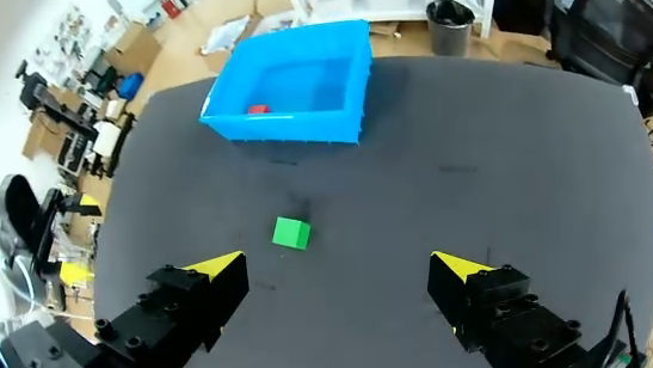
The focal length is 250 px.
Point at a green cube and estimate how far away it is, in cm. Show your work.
Pixel: (293, 233)
Opposite edges: (273, 229), (310, 237)
Span in the image = sqrt((310 - 273)**2 + (237 - 229)**2) = 38 px
Real span ~ 4.1 cm
Distance from the camera = focal length * real span / span in the image = 250 * 4.1 / 38 = 27.0 cm
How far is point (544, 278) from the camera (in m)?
0.19
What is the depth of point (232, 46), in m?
1.34
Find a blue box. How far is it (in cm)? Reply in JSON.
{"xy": [285, 128], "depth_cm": 30.0}
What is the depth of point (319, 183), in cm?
30.5
